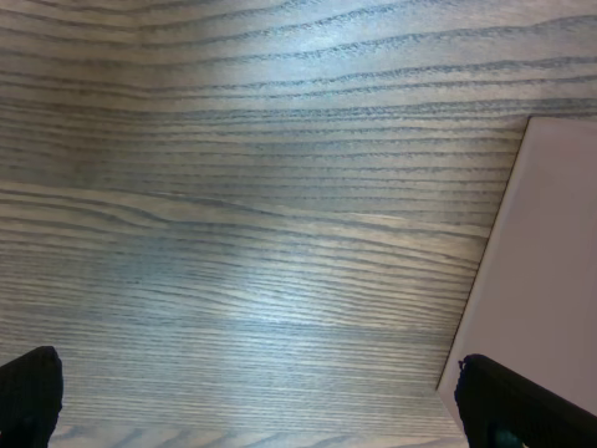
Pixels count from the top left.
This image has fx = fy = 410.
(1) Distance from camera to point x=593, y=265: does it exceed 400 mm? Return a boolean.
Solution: False
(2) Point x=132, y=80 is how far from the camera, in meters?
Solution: Approx. 0.175 m.
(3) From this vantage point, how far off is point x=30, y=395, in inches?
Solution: Approx. 3.0 in.
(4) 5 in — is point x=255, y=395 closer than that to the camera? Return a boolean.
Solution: False
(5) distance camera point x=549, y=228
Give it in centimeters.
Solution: Approx. 19.6 cm.
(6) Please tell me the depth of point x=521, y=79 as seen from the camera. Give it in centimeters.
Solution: Approx. 20.5 cm.
